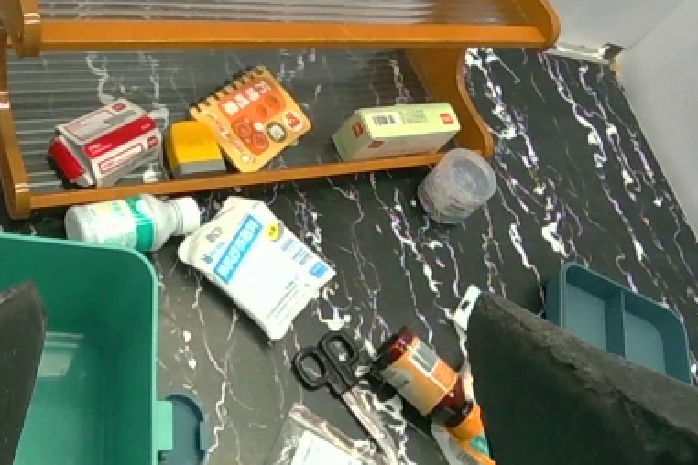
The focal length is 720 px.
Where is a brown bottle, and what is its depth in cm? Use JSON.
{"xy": [409, 363], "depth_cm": 56.7}
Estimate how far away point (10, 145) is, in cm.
53.6
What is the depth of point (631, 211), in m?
0.85
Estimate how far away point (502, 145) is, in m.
0.82
